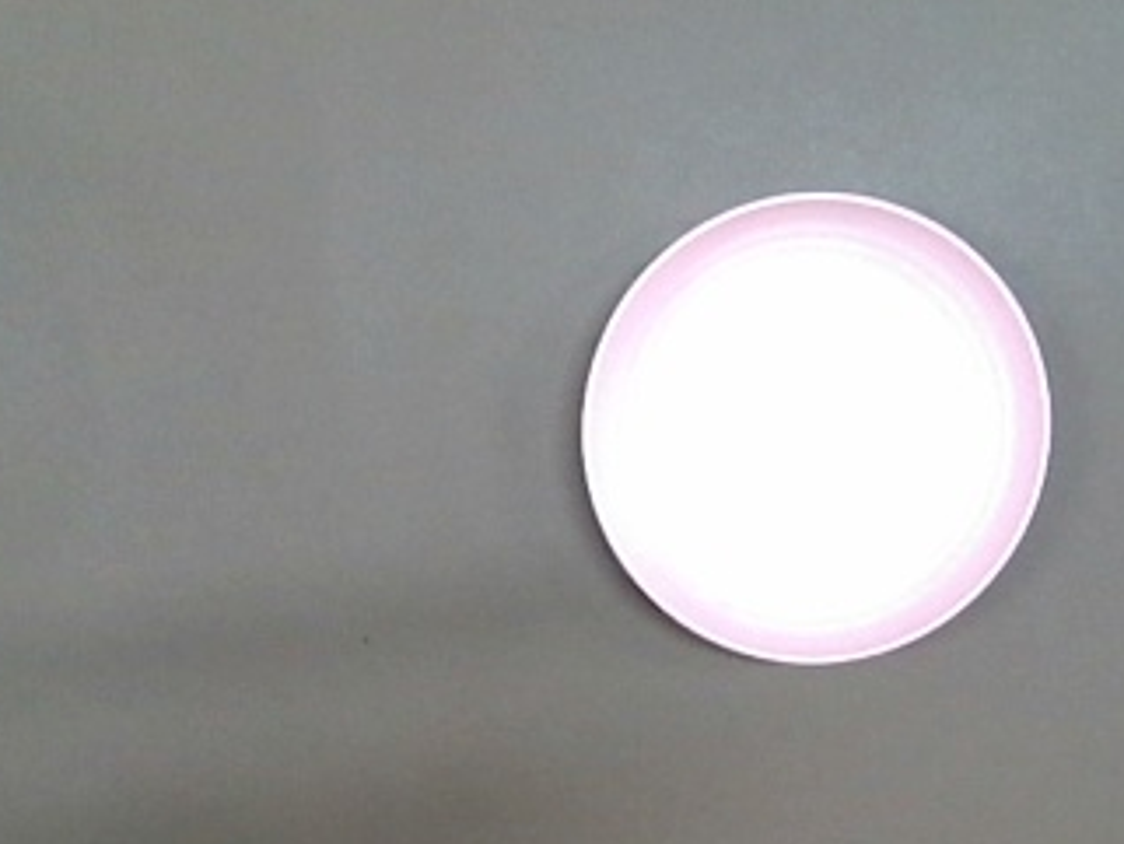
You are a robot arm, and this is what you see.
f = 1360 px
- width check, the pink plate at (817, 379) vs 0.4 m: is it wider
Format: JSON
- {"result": false}
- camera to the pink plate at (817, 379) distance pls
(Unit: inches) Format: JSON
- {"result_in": 23.1}
